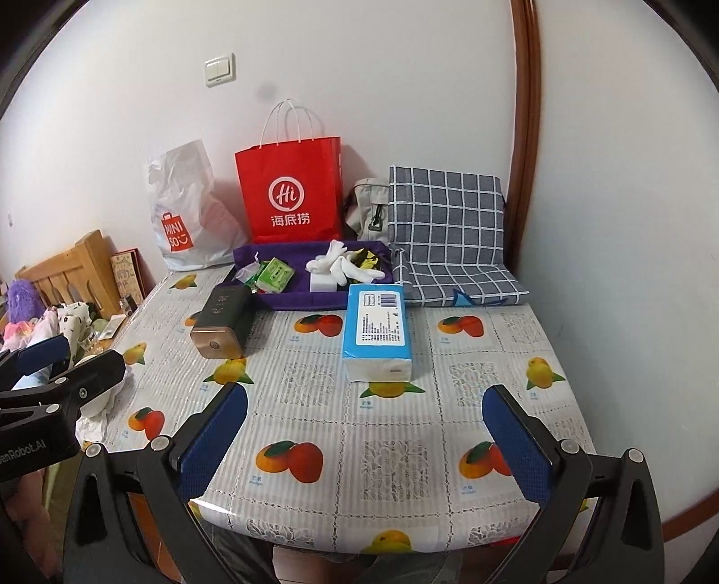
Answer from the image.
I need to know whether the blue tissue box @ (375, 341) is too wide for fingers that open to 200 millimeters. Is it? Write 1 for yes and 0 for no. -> 0
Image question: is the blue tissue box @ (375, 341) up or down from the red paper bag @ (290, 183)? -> down
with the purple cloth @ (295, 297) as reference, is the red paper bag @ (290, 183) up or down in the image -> up
